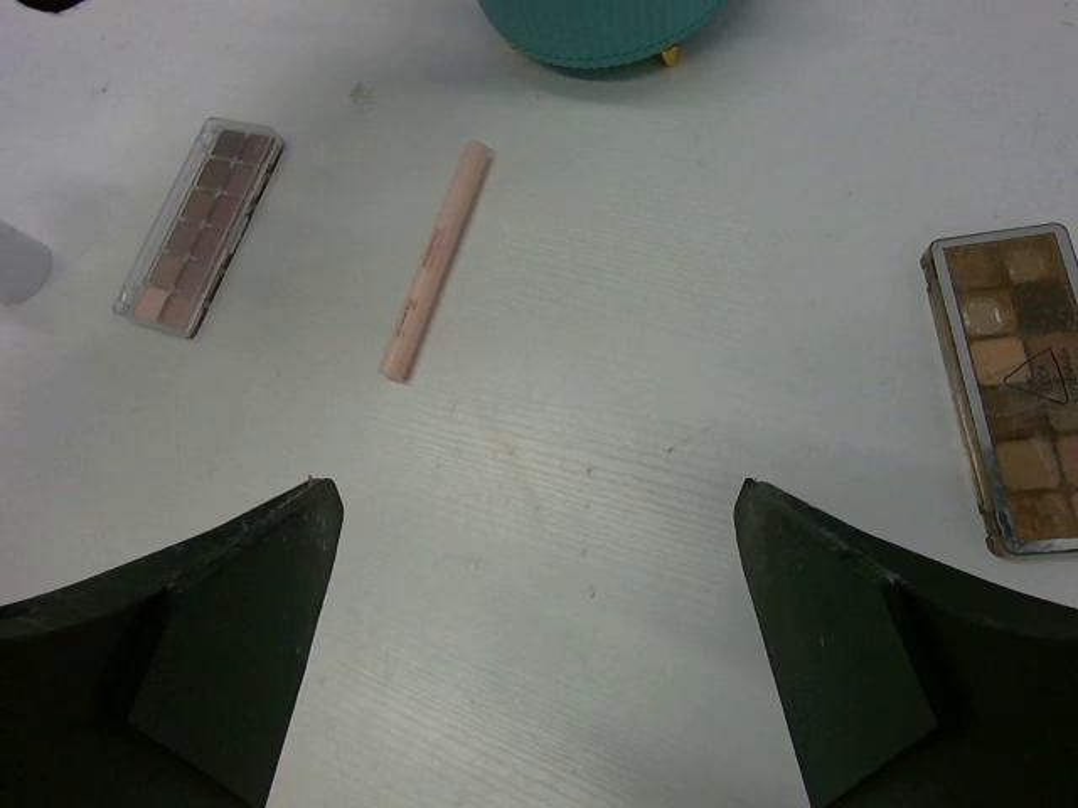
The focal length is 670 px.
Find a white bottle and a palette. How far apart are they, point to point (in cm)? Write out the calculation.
White bottle: at (27, 270), depth ≈ 38.6 cm
Palette: at (189, 248), depth ≈ 37.1 cm
Offset in the image plane ≈ 10.5 cm
Depth offset = 38.6 − 37.1 = 1.5 cm
Total distance = √(offset in the image plane² + depth offset²) = √(10.5² + 1.5²) = 10.6 cm
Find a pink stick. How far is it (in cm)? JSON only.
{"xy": [465, 186], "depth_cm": 34.0}
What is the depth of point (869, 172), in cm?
29.9
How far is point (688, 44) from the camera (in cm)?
34.0
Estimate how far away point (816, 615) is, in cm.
10.5
